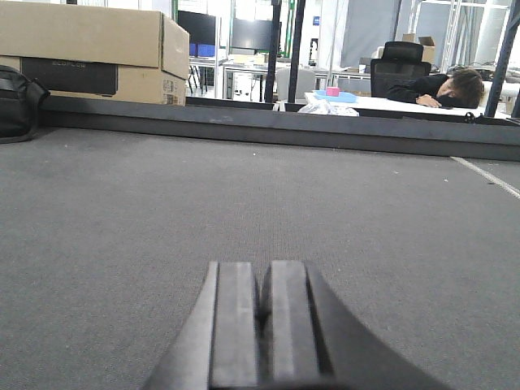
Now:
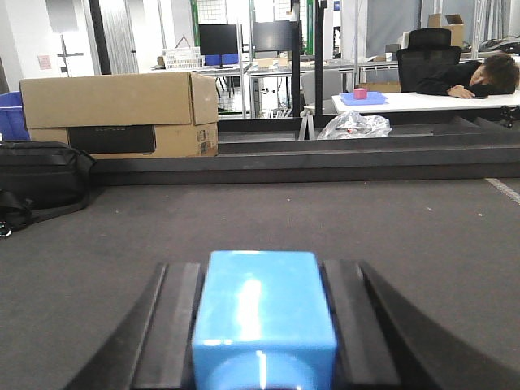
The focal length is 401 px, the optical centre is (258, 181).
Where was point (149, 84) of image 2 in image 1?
[118, 19]
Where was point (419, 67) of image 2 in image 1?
[390, 78]
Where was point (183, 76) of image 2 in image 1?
[155, 15]
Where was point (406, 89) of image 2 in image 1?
[377, 95]
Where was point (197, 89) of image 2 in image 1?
[169, 35]
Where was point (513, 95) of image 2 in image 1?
[477, 109]
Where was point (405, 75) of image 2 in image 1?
[376, 83]
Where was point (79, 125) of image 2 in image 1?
[34, 56]
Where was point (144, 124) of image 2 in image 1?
[106, 63]
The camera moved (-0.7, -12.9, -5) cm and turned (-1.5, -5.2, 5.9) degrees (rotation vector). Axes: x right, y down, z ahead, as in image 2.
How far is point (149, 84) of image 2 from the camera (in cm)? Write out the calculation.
In image 1: (118, 19)
Lens distortion: small
Corrected for the turn = (118, 19) rotated by (1.5, 5.2, -5.9) degrees = (140, 25)
Parallax in y = 25 − 84 = -59 px
Pixels from centre = 25 − 181 = -156 px
Depth = (focal length × move down − pixels from centre × move ahead) / parallax = (401 × (-12.9) − (-156) × (-5)) / (-59) = (-5172.9 − 780) / (-59) = -5952.9 / (-59) = 100.9 cm
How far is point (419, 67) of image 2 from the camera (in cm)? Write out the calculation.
In image 1: (390, 78)
Lens distortion: small
Corrected for the turn = (390, 78) rotated by (1.5, 5.2, -5.9) degrees = (420, 47)
Parallax in y = 47 − 67 = -20 px
Pixels from centre = 47 − 181 = -134 px
Depth = (focal length × move down − pixels from centre × move ahead) / parallax = (401 × (-12.9) − (-134) × (-5)) / (-20) = (-5172.9 − 670) / (-20) = -5842.9 / (-20) = 292.1 cm
